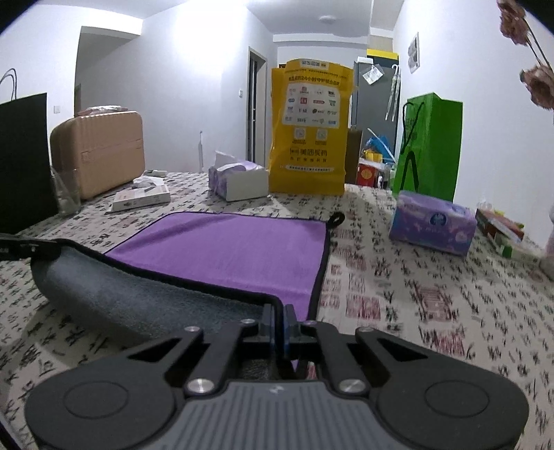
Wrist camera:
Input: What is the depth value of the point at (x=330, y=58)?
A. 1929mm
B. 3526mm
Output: B.
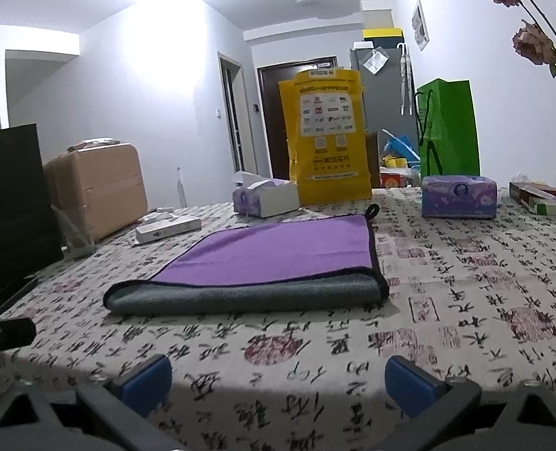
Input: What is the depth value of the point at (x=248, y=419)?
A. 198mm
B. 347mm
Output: A.
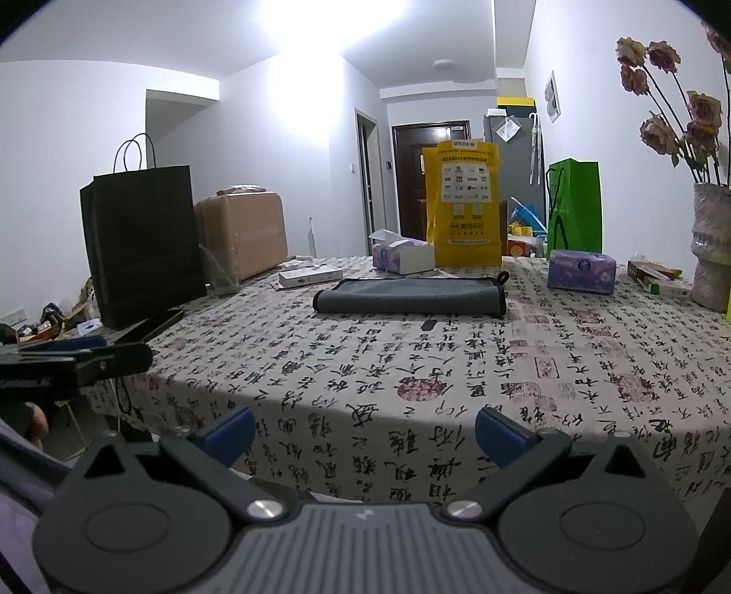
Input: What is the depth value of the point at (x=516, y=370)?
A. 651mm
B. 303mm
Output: B.
